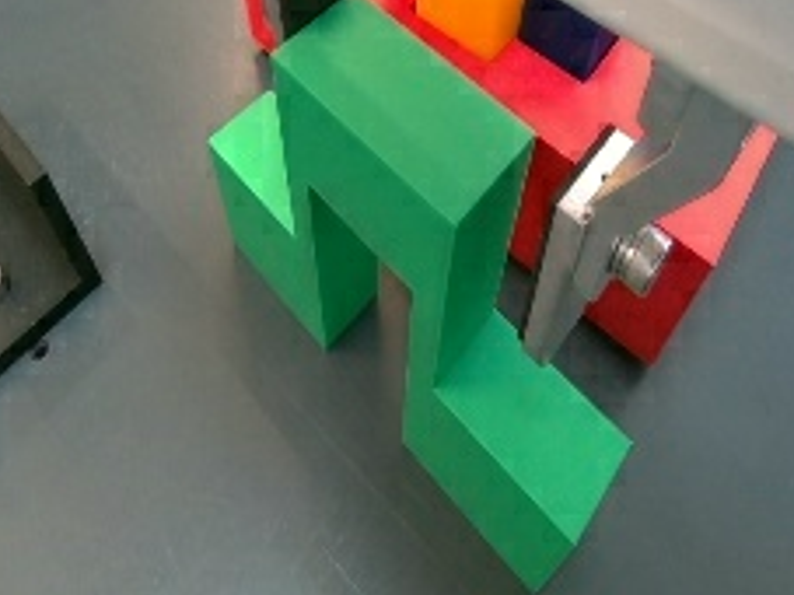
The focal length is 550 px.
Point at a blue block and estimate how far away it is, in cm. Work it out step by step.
Pixel: (564, 36)
Endpoints: (526, 13), (600, 59)
Size in pixels = √((600 − 526)² + (59 − 13)²) = 87 px
Actual size ≈ 3.1 cm
Depth = focal length × actual size / size in pixels = 550 × 3.1 / 87 = 19.6 cm
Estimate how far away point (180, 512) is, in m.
0.189
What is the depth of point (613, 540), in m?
0.189
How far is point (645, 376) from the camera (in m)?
0.216
